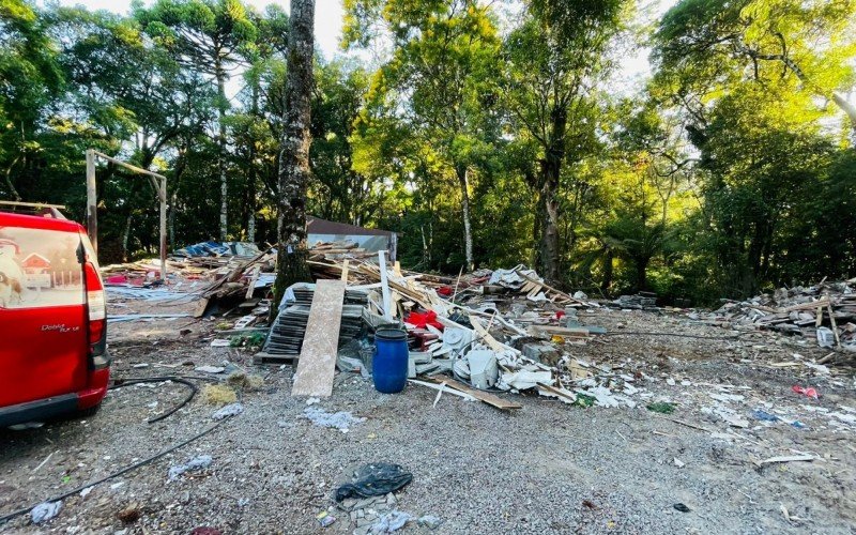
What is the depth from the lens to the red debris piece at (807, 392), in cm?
443.8
